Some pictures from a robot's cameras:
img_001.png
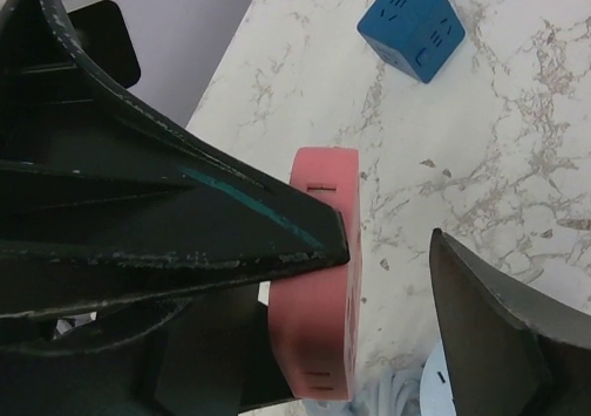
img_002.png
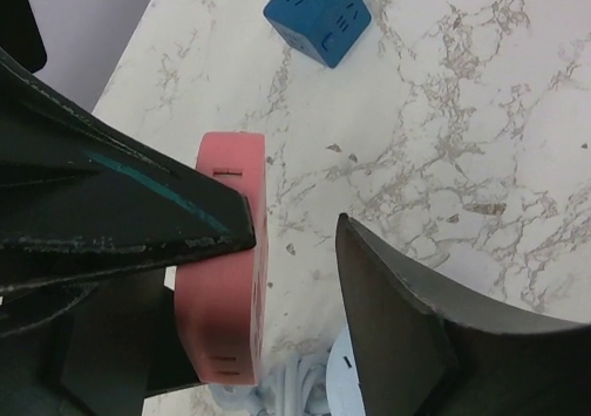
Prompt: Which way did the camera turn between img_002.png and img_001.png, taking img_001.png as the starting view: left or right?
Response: Right

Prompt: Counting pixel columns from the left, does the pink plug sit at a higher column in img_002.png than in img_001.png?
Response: No

